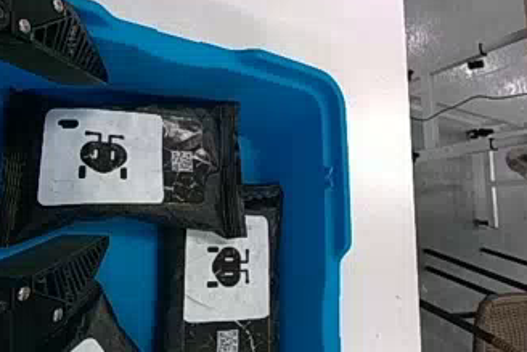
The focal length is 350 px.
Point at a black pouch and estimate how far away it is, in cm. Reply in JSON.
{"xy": [220, 317], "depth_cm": 22.0}
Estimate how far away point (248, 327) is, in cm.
22.4
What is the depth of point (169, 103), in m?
0.226
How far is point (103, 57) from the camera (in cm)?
18.7
